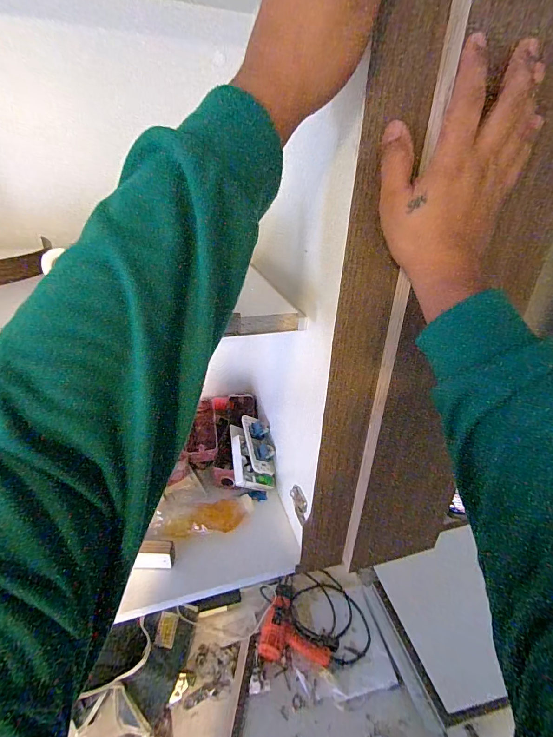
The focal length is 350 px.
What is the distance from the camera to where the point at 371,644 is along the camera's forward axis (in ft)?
3.23

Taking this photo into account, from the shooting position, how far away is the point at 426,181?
262 mm

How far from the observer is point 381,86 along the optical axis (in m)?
0.27

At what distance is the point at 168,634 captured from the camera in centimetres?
92.8

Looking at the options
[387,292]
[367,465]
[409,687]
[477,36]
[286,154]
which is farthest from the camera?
[409,687]

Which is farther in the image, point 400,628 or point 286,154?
point 400,628

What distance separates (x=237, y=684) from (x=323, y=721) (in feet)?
0.73

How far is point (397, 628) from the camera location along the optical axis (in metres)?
1.00

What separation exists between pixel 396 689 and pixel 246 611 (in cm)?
43.2

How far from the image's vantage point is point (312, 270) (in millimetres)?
399

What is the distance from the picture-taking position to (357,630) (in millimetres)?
1012

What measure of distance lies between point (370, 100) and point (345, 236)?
9.9 cm

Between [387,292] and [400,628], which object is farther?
[400,628]

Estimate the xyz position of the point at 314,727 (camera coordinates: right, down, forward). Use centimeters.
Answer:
(9.2, 86.0, 84.4)

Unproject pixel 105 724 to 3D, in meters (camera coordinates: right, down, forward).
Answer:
(-0.387, 0.805, 0.797)

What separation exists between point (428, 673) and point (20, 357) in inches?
47.10

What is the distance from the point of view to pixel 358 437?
1.466ft

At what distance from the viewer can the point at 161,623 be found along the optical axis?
91.8cm

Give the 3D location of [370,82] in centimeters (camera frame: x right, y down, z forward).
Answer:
(7.0, -21.4, 26.4)

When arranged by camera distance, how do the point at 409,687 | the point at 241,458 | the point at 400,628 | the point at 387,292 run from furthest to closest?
the point at 400,628
the point at 409,687
the point at 241,458
the point at 387,292

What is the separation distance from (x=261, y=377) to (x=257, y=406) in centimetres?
8.3

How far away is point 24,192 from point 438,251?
621 mm

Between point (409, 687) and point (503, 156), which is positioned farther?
point (409, 687)
